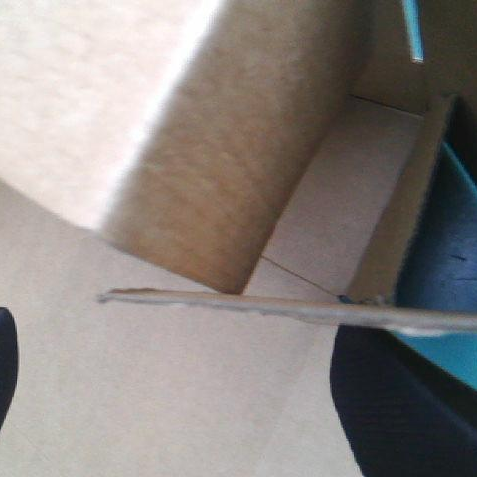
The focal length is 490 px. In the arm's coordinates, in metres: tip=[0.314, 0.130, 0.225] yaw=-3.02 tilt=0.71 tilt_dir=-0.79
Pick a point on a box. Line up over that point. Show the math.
Box: pixel (53, 89)
Where the gripper would land: (305, 327)
Error right in the image ≈ -0.005 m
Error up in the image ≈ 0.050 m
Image right, in the arm's axes = (cos(yaw), sin(yaw)) = (cos(-3.02), sin(-3.02)) = (-0.993, -0.121)
Image up, in the arm's axes = (-sin(yaw), cos(yaw)) = (0.121, -0.993)
Move = error right × image right + error up × image up = -0.005 × (-0.993, -0.121) + 0.050 × (0.121, -0.993) = (0.011, -0.049) m
Target = tip + move = (0.314, 0.130) + (0.011, -0.049) = (0.325, 0.081) m
Distance to move = √(0.011² + (-0.049)²) = 0.050 m
Lined up before moving (within 0.02 m)? 0.050 ≥ 0.02, so no
